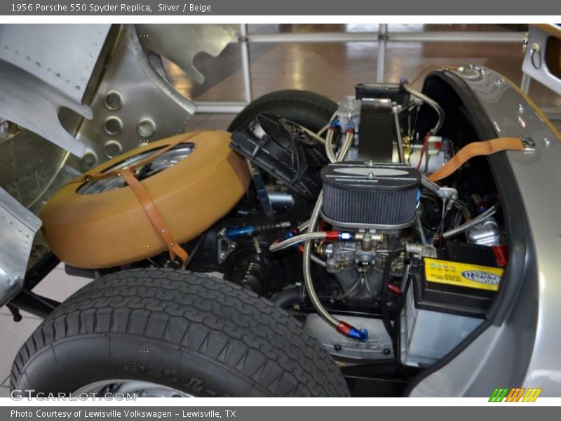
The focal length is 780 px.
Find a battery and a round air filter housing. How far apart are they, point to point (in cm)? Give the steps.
Battery: pixel (442, 306), depth ≈ 150.8 cm
Round air filter housing: pixel (369, 195), depth ≈ 160.8 cm
Offset across the image ≈ 25.2 cm
Depth offset = 160.8 − 150.8 = 10.0 cm
Distance = √(offset across the image² + depth offset²) = √(25.2² + 10.0²) = 27.1 cm
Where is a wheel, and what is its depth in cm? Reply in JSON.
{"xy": [173, 342], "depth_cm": 145.7}
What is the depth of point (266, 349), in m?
1.470
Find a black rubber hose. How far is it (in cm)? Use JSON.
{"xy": [385, 292], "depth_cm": 168.6}
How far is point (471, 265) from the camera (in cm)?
154.3
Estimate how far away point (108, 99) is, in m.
2.309
